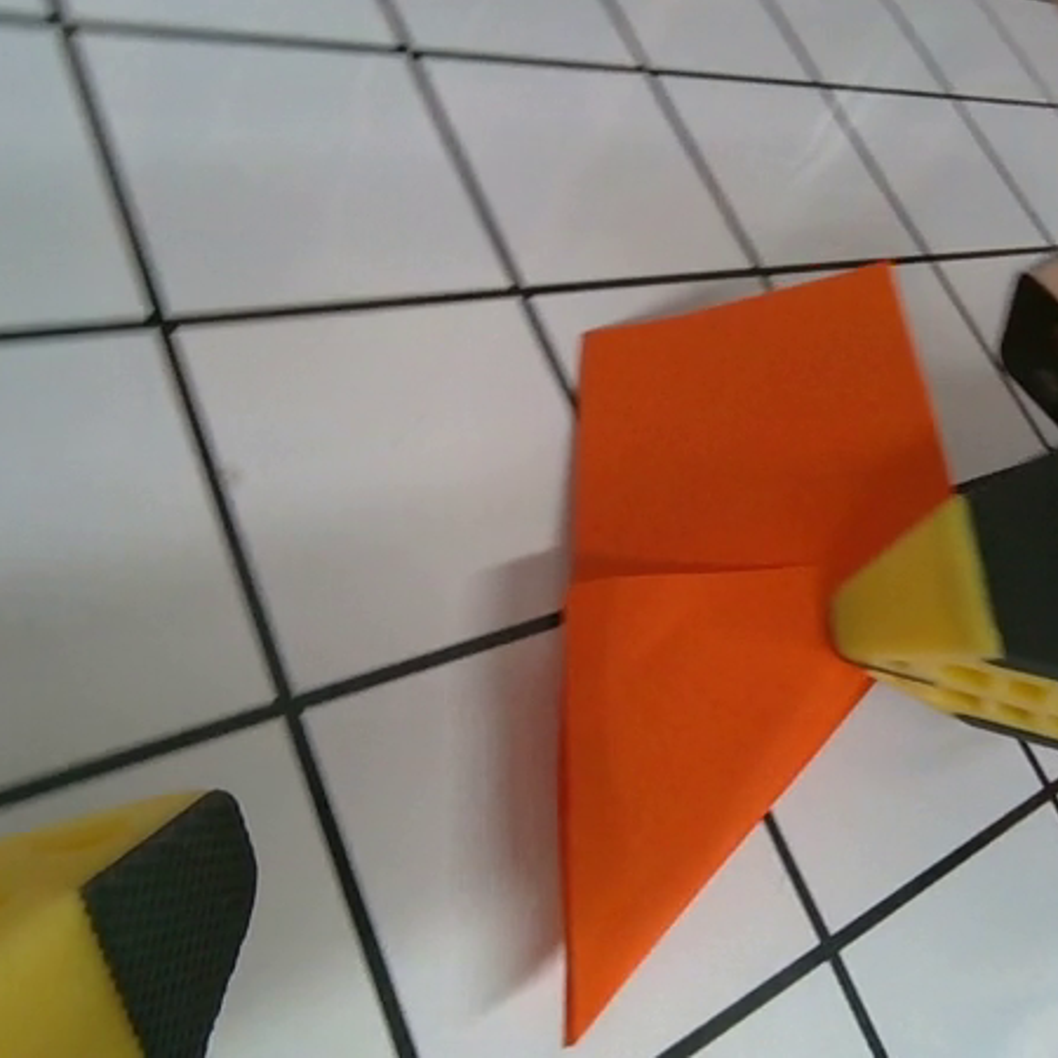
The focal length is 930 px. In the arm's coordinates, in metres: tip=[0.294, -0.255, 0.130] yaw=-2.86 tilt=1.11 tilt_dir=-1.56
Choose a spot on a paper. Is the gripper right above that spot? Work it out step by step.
Paper: pixel (718, 638)
Where the gripper would land: (393, 967)
Offset right in the picture ≈ 0.055 m
Offset up in the picture ≈ 0.068 m
Picture right, in the arm's axes = (cos(yaw), sin(yaw)) = (cos(-2.86), sin(-2.86)) = (-0.961, -0.278)
Picture up, in the arm's axes = (-sin(yaw), cos(yaw)) = (0.278, -0.961)
Move = offset right × picture right + offset up × picture up = 0.055 × (-0.961, -0.278) + 0.068 × (0.278, -0.961) = (-0.034, -0.081) m
Goal = tip + move = (0.294, -0.255) + (-0.034, -0.081) = (0.260, -0.336) m
Distance to move = √((-0.034)² + (-0.081)²) = 0.088 m
Lined up (within 0.02 m)? 0.088 ≥ 0.02, so no
